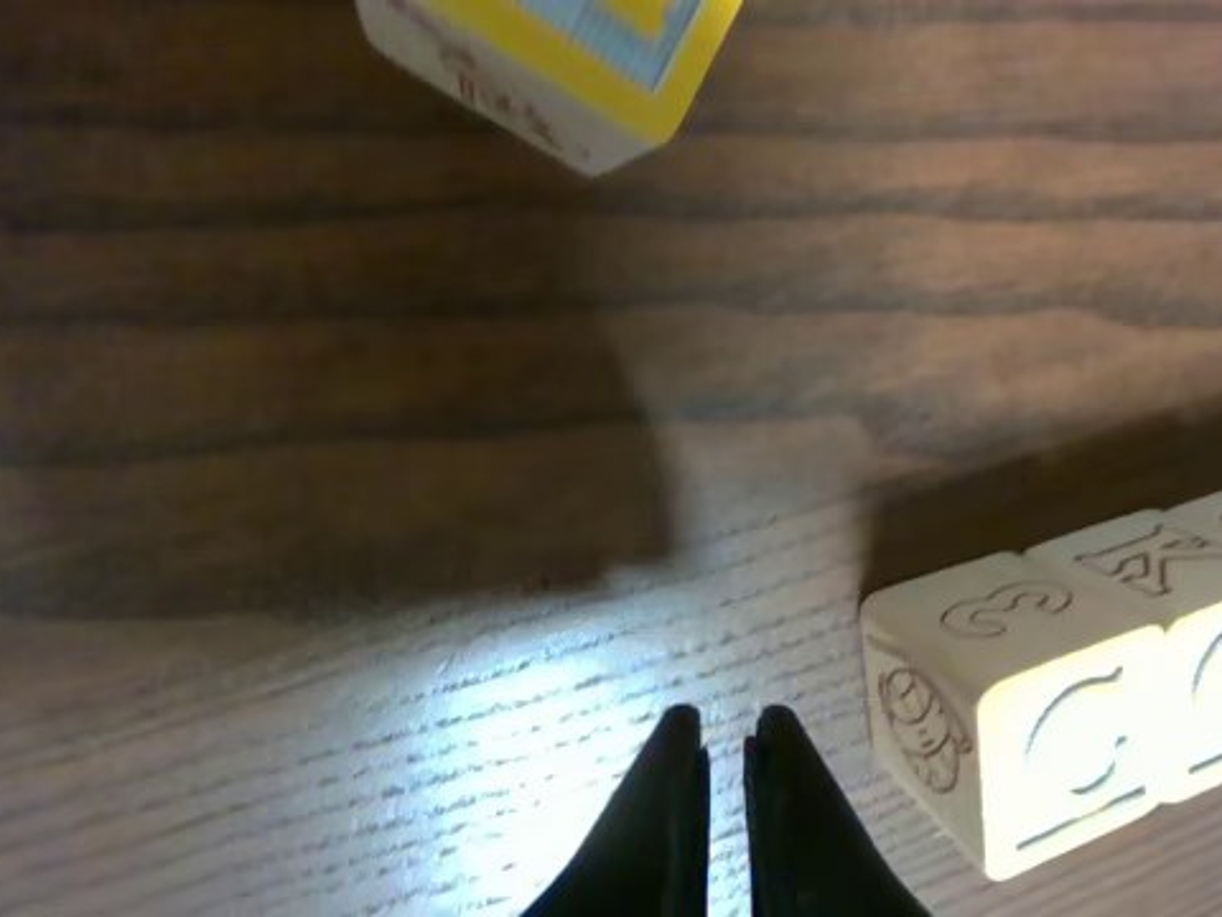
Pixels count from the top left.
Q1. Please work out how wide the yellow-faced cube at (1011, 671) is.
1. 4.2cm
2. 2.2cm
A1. 1

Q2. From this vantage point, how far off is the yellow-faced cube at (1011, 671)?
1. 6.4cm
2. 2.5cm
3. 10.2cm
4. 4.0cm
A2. 3

